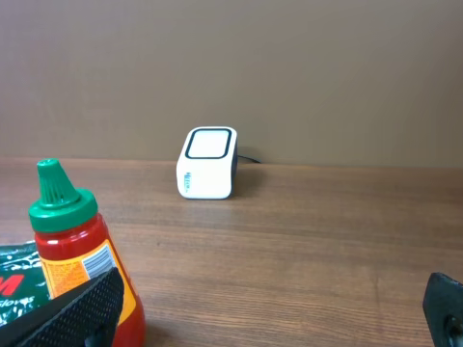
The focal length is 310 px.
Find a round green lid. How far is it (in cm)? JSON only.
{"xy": [66, 206], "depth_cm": 20.9}
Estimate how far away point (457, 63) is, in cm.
52.4
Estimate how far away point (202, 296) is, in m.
0.331
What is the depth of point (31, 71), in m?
0.621
